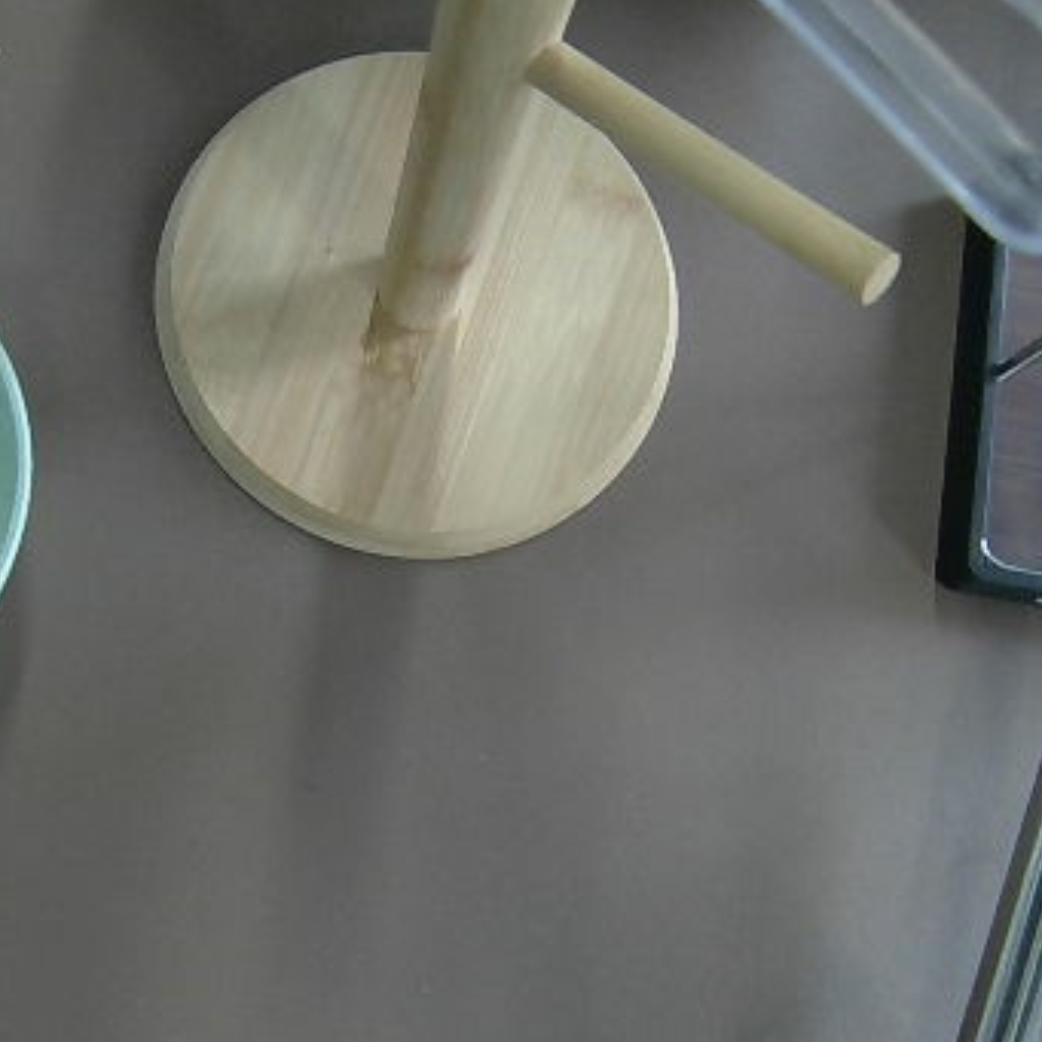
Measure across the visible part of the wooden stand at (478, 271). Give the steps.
True size ~ 14.3 cm
Edges: (303, 77), (635, 445)
Size in pixels = sqrt((635 - 303)**2 + (445 - 77)**2) = 496 px
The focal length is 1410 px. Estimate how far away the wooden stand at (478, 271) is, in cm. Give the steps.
Distance from the camera = focal length * true size / size in pixels = 1410 * 14.3 / 496 = 40.7 cm
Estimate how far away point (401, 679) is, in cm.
39.2
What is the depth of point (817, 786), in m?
0.40
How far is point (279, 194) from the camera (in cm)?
40.1
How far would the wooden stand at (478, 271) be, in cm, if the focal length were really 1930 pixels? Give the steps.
Distance from the camera = focal length * true size / size in pixels = 1930 * 14.3 / 496 = 55.6 cm
